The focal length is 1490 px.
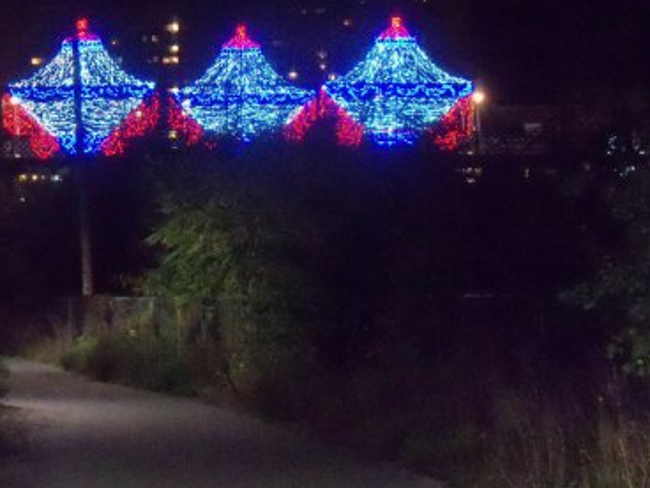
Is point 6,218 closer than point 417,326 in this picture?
No

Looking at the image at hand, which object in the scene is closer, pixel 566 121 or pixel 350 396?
pixel 566 121

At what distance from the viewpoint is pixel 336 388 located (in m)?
21.2

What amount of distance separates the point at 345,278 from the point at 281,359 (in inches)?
65.0

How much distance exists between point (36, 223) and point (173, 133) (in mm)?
14326

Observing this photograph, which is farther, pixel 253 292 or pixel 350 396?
pixel 253 292

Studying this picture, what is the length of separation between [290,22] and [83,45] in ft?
74.2

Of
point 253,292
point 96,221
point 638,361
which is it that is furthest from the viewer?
point 96,221

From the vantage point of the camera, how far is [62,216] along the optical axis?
54.1 metres

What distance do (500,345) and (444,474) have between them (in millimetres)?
5687

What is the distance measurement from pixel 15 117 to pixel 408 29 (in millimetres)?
18110

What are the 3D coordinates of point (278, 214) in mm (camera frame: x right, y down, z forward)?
(-748, -466, 23873)

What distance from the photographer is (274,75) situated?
61.3 meters

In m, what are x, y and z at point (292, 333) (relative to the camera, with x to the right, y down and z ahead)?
(-0.51, 1.39, 23.29)

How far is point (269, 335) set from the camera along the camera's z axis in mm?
23673

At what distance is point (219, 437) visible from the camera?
19629 millimetres

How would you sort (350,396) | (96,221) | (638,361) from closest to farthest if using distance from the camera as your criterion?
(638,361) → (350,396) → (96,221)

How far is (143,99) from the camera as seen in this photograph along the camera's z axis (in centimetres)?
5169

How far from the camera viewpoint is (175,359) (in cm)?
2868

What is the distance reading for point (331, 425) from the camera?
776 inches

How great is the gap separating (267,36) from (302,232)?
4920cm

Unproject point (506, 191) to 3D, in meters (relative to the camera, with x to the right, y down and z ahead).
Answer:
(3.15, -0.91, 26.26)

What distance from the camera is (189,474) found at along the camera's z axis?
15847 millimetres
